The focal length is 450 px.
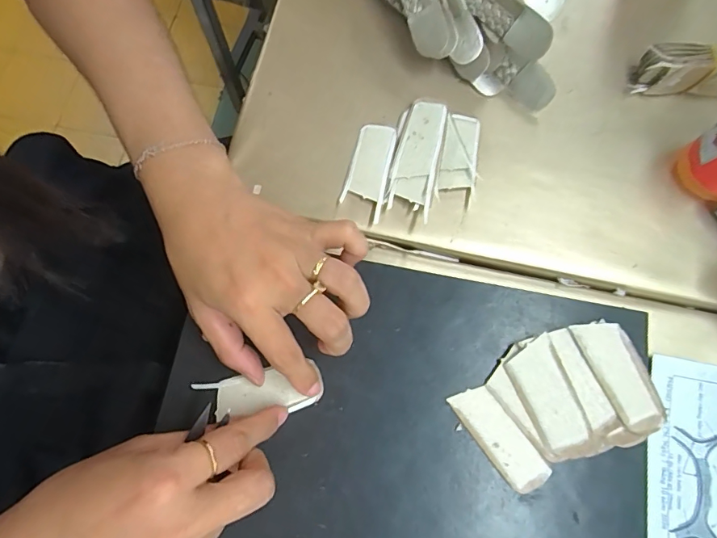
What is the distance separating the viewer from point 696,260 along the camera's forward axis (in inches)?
13.07

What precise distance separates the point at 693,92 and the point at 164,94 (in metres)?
0.397

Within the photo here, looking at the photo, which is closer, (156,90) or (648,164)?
(156,90)

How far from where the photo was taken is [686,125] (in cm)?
36.1

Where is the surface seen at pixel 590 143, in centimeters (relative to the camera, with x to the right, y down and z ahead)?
(18.3, -9.9, 35.5)

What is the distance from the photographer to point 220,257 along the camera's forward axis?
0.804 feet

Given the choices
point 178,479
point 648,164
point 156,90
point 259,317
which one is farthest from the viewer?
point 648,164

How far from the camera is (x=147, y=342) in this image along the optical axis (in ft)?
1.201

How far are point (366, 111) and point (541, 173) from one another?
0.144m

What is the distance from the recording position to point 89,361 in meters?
0.330

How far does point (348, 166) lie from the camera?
348 mm

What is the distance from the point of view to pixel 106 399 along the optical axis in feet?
1.097

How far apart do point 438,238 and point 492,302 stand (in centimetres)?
6.5

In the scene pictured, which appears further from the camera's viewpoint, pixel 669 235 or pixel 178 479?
pixel 669 235

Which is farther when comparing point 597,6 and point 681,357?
point 597,6

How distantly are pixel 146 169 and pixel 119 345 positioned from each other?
158mm

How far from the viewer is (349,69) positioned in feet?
1.208

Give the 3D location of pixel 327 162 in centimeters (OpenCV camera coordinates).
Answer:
(-2.4, -8.2, 34.9)

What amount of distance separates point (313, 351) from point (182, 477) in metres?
0.106

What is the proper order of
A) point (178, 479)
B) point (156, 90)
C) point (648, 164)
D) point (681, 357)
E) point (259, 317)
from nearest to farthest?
point (178, 479), point (259, 317), point (156, 90), point (681, 357), point (648, 164)

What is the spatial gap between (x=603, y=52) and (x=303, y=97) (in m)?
0.250

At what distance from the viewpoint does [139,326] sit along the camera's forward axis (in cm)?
36.5

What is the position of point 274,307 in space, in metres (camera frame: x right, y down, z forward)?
(-0.046, 0.021, 0.247)
